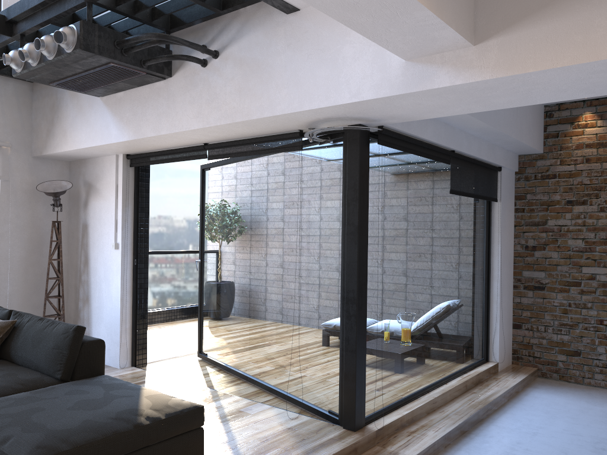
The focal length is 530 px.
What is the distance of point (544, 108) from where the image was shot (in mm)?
5679

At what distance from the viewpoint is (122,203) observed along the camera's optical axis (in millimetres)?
5014

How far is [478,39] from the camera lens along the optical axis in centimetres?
250

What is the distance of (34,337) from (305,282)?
6.38ft

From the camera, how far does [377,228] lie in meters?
3.77

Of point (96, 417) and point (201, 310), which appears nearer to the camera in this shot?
point (96, 417)

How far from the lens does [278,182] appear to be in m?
4.36

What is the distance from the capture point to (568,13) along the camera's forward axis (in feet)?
7.40

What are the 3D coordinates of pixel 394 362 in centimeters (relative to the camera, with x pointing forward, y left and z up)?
(399, -69, -97)

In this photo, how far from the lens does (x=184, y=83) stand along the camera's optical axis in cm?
383

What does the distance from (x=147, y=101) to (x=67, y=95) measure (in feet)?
4.15

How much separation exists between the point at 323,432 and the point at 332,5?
8.58ft

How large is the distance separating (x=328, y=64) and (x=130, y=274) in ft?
10.0

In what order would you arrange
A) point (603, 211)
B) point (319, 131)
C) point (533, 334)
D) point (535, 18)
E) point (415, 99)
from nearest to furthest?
1. point (535, 18)
2. point (415, 99)
3. point (319, 131)
4. point (603, 211)
5. point (533, 334)

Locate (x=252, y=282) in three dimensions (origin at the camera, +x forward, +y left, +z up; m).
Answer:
(4.69, 0.45, -0.42)

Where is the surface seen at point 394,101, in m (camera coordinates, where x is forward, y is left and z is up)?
(2.89, -0.50, 0.74)

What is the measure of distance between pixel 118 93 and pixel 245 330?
7.62 feet

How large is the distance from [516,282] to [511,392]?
137cm

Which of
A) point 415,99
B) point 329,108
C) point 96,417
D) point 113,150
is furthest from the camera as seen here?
point 113,150

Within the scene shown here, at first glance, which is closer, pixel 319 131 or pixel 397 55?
pixel 397 55

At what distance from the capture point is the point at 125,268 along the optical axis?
5048 millimetres

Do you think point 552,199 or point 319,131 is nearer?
point 319,131

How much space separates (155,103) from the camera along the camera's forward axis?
13.3 ft
